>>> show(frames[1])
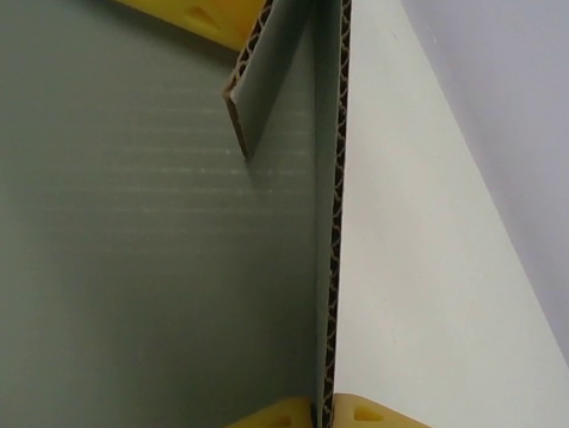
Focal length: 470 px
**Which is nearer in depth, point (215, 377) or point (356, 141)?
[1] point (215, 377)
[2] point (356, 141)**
1

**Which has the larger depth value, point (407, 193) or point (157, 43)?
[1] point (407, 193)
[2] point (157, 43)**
1

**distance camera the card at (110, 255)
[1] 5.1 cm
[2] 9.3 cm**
2

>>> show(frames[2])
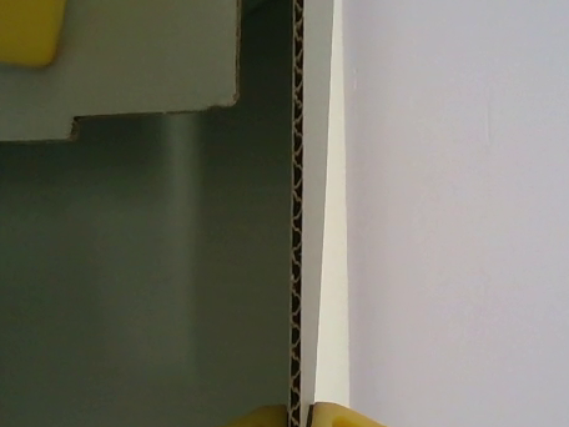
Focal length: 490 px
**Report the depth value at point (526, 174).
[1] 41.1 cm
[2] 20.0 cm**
1

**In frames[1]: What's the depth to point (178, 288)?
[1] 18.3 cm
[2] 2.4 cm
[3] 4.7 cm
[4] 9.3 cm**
4

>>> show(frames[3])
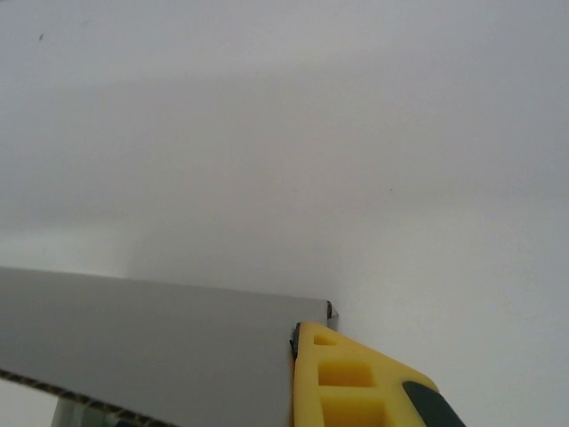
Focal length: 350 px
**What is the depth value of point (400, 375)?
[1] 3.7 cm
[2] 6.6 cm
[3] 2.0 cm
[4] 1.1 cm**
2

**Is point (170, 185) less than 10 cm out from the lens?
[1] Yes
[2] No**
2

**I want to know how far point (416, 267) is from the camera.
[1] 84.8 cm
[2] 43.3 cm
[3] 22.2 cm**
3

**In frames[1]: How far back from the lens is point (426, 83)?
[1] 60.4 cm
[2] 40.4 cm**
2

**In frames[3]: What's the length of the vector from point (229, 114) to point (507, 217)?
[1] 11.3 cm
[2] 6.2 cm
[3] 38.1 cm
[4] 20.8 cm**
4

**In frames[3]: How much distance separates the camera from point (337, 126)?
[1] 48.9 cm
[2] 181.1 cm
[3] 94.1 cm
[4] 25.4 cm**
4

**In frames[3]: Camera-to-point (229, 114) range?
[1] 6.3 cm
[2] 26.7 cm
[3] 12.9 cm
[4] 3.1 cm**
2

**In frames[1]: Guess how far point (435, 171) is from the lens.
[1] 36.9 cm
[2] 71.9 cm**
1

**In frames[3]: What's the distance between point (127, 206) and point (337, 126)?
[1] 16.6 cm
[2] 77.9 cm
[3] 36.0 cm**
1

